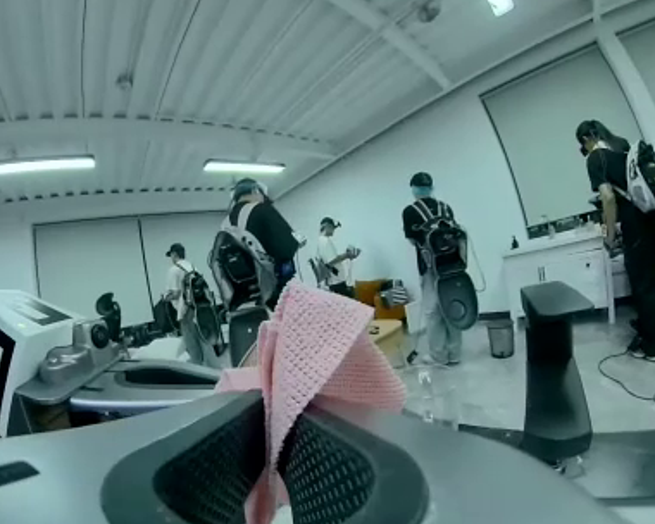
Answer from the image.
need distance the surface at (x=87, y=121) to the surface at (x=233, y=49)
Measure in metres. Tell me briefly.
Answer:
Around 1.57 m.
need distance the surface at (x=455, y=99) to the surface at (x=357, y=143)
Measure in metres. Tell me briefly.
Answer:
Around 1.46 m.
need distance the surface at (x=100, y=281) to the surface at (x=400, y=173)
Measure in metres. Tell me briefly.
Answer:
Around 4.63 m.
